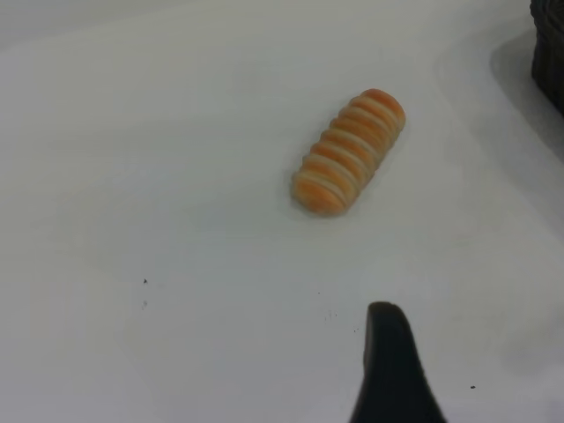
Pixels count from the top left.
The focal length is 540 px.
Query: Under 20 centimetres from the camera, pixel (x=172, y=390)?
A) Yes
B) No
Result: B
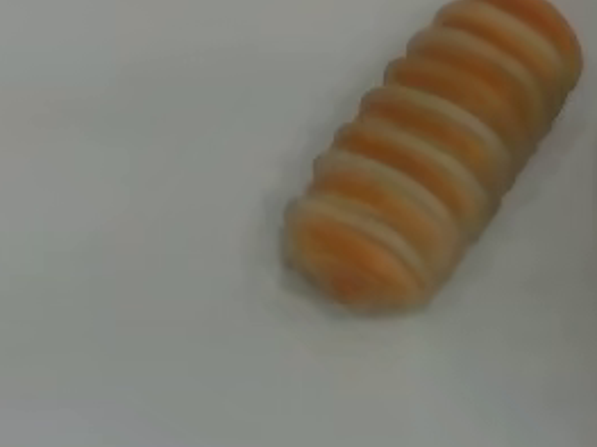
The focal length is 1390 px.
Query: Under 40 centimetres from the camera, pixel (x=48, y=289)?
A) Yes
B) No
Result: B
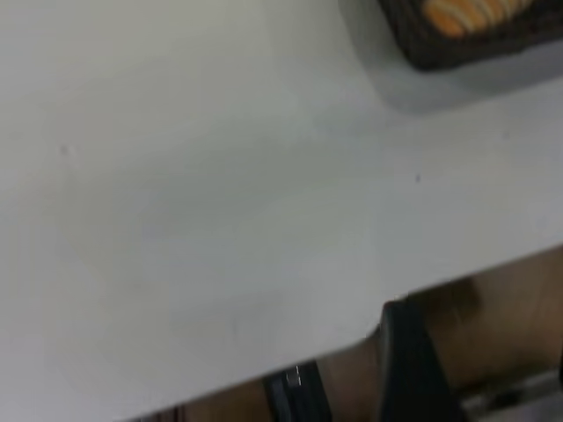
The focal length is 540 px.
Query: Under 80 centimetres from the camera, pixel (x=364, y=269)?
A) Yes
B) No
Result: A
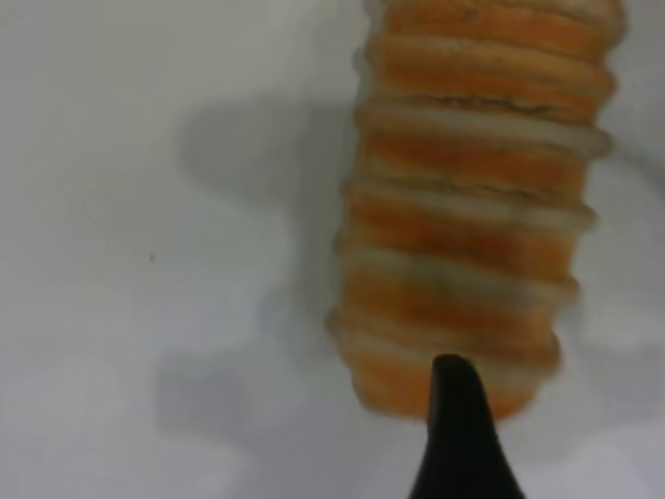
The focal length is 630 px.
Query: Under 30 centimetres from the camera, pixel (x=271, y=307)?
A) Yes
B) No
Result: A
